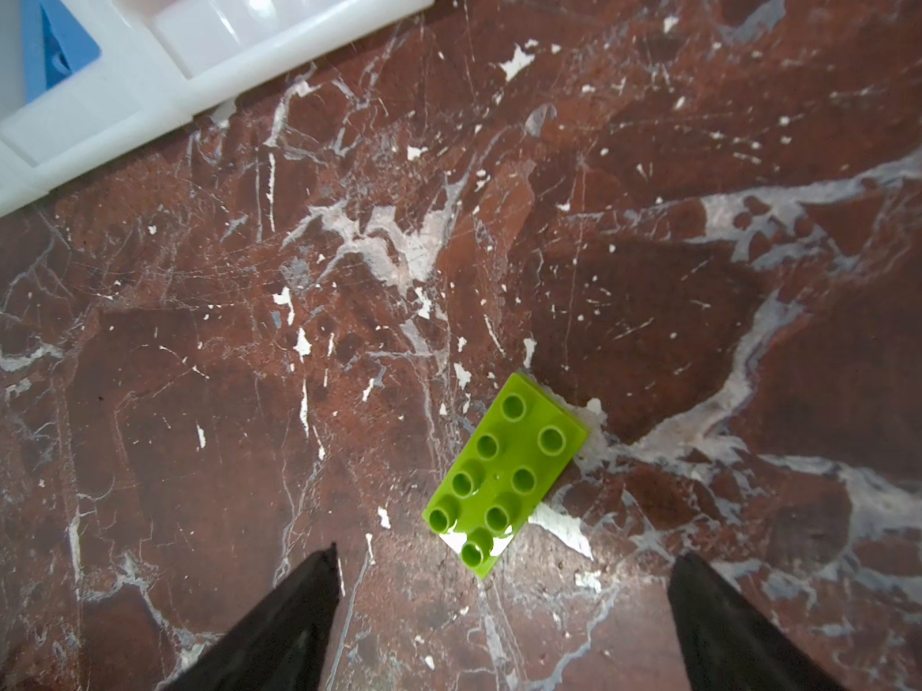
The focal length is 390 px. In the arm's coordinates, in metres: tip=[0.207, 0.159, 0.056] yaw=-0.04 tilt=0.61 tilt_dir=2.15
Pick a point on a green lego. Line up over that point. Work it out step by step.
Green lego: pixel (526, 440)
Where the gripper would land: (538, 511)
Offset right in the picture ≈ -0.004 m
Offset up in the picture ≈ 0.022 m
Picture right, in the arm's axes = (cos(yaw), sin(yaw)) = (cos(-0.04), sin(-0.04)) = (0.999, -0.040)
Picture up, in the arm's axes = (-sin(yaw), cos(yaw)) = (0.040, 0.999)
Move = offset right × picture right + offset up × picture up = -0.004 × (0.999, -0.040) + 0.022 × (0.040, 0.999) = (-0.003, 0.022) m
Goal = tip + move = (0.207, 0.159) + (-0.003, 0.022) = (0.204, 0.181) m
Length of the move = √((-0.003)² + 0.022²) = 0.022 m
Lined up to begin with (within 0.02 m)? 0.022 ≥ 0.02, so no
